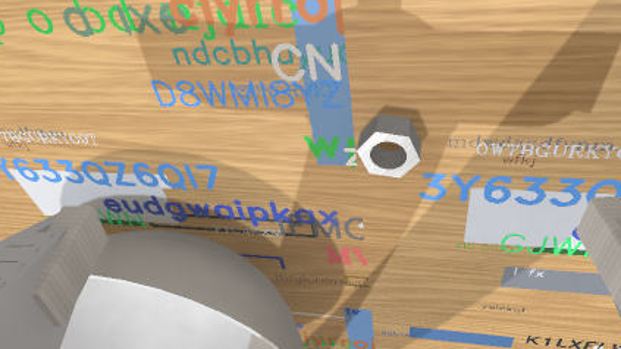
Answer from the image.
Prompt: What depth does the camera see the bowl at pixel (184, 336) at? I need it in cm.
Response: 37.2 centimetres.

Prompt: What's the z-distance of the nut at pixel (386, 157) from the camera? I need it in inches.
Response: 8.6 inches.

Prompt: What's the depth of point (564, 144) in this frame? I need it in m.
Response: 0.197 metres.

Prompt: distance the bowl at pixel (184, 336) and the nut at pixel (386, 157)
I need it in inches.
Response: 9.8 inches.

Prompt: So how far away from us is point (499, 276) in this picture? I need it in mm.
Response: 271 millimetres.

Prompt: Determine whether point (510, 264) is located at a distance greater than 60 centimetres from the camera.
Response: No.

